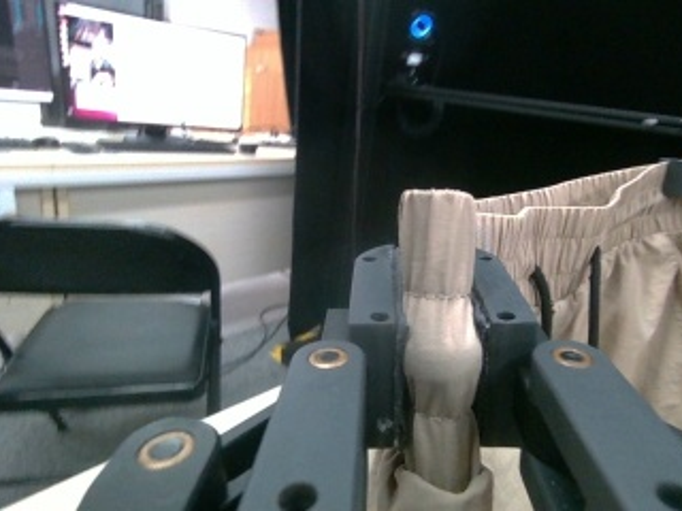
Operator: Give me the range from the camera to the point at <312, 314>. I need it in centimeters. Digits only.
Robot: 178.1
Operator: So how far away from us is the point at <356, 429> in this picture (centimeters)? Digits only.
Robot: 5.7
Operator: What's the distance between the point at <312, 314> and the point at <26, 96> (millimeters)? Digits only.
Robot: 1152
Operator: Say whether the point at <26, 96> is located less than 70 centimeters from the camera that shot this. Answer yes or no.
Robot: no
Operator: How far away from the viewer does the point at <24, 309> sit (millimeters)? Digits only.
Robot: 1386
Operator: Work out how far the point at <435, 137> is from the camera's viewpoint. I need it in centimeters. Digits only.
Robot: 147.7
